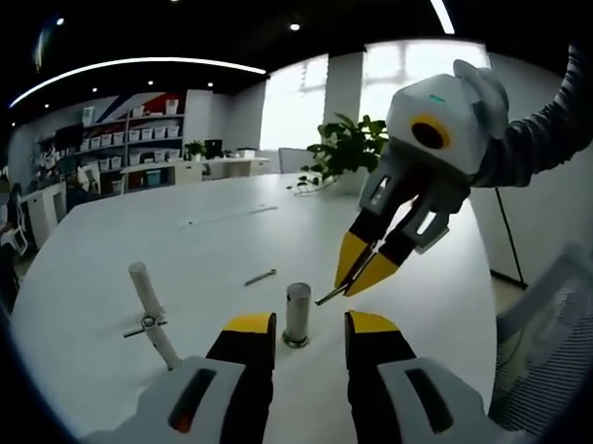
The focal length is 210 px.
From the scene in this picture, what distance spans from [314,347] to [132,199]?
0.81 metres

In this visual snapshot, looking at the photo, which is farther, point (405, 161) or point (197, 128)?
point (197, 128)

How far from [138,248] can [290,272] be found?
29.0cm

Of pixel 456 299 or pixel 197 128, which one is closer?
pixel 456 299

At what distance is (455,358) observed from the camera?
12.8 centimetres

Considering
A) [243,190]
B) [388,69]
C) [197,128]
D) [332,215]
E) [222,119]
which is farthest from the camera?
[222,119]

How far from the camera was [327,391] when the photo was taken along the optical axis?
0.399 feet

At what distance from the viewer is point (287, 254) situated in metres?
0.34

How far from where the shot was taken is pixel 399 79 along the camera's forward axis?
197.0cm

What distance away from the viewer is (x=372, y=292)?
249 millimetres

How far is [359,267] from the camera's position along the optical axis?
15.6cm

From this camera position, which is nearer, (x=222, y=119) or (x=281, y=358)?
(x=281, y=358)

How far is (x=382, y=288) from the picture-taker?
25.8 cm

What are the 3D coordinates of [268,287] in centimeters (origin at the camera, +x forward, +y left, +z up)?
(25.4, 3.6, -8.3)

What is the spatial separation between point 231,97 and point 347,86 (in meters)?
3.94

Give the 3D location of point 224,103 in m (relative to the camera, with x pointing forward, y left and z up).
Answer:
(4.851, 2.066, 3.322)

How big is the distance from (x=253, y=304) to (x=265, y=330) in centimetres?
14.9

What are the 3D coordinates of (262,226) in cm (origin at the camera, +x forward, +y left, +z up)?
(45.1, 7.4, -1.1)

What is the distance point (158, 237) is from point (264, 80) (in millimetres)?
5033

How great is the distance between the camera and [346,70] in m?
2.40

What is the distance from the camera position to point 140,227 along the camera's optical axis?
386mm

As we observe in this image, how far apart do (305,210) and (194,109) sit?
542.2 centimetres

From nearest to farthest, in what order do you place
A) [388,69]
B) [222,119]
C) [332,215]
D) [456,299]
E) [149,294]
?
[149,294] < [456,299] < [332,215] < [388,69] < [222,119]
